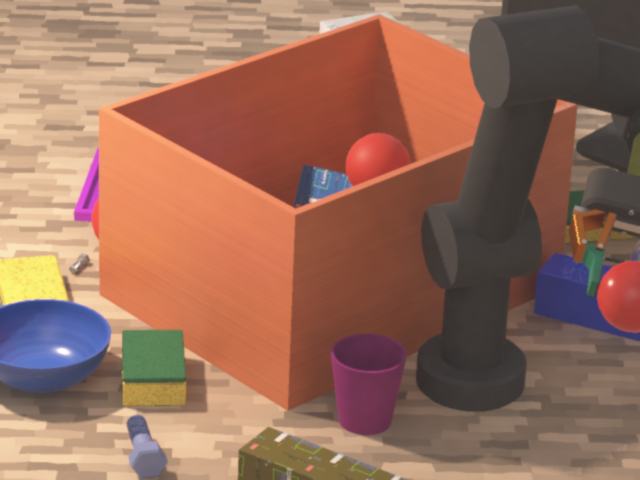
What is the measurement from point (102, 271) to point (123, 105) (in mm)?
190

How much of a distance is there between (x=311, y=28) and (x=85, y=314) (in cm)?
87.9

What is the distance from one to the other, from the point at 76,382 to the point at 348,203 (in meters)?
0.325

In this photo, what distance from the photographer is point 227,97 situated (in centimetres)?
273.8

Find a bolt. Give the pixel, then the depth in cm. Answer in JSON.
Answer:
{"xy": [144, 449], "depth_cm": 241.0}

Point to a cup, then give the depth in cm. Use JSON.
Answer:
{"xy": [367, 381], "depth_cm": 246.4}

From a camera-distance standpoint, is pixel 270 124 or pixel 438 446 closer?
pixel 438 446

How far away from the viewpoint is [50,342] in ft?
8.576

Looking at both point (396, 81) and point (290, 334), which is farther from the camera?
point (396, 81)

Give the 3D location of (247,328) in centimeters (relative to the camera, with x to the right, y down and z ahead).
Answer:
(-7.2, 8.8, 254.7)

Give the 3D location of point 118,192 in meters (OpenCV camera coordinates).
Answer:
(-0.208, -0.049, 2.644)

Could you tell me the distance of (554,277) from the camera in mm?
2697

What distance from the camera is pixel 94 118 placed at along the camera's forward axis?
122.44 inches

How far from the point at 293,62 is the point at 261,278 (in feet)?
1.205

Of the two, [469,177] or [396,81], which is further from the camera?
[396,81]

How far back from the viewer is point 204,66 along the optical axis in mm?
3256

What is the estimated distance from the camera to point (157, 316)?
8.725ft

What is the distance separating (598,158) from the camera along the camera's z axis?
305.1cm

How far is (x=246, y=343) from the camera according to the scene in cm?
255.6
